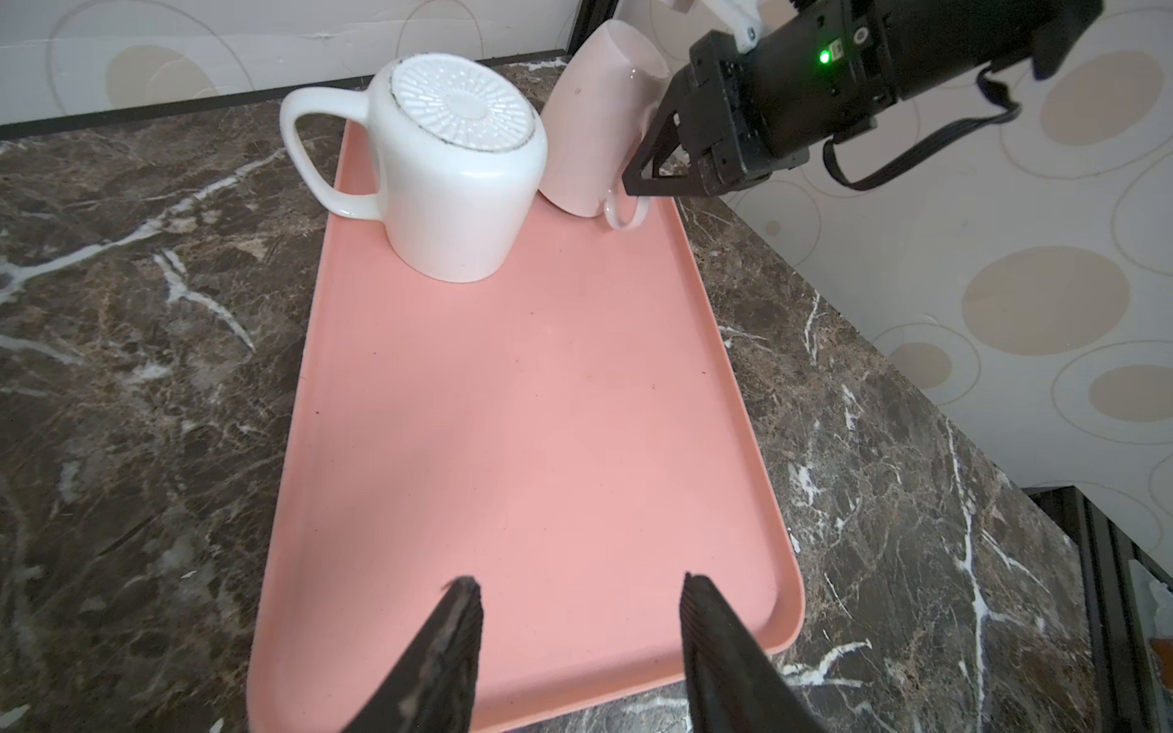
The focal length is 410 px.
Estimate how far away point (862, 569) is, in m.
0.28
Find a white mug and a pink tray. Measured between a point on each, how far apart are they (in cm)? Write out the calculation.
White mug: pixel (457, 183), depth ≈ 20.0 cm
Pink tray: pixel (540, 412), depth ≈ 24.5 cm
Difference in the image plane ≈ 11.4 cm
Depth difference = 24.5 - 20.0 = 4.5 cm
Distance = sqrt(difference in the image plane^2 + depth difference^2) = sqrt(11.4^2 + 4.5^2) = 12.3 cm
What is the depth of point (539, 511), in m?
0.22
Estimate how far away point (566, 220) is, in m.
0.33
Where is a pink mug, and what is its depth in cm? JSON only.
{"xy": [589, 126], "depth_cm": 27.6}
